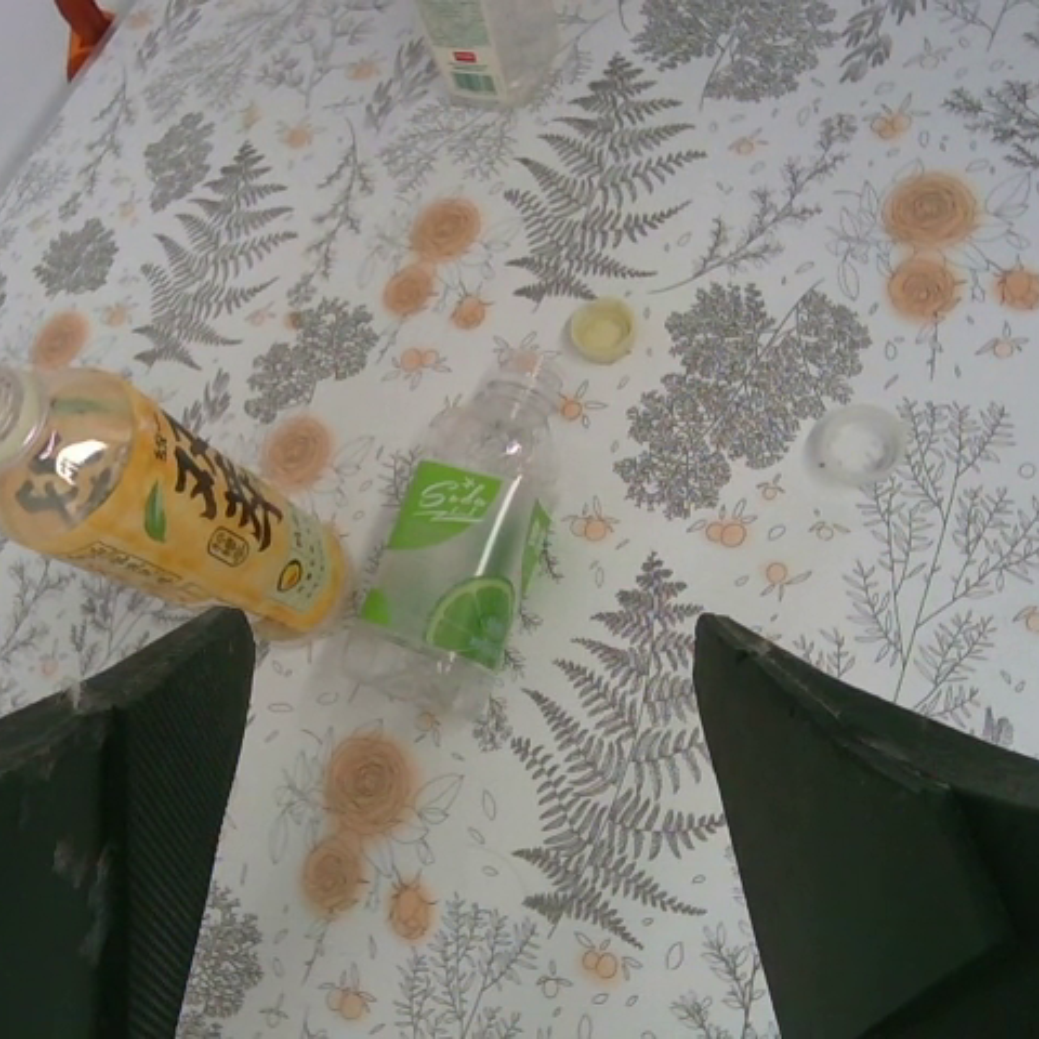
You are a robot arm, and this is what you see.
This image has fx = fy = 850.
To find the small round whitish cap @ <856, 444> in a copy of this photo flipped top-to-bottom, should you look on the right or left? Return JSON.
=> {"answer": "right"}
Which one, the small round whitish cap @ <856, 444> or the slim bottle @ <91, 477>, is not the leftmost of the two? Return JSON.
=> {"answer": "the small round whitish cap"}
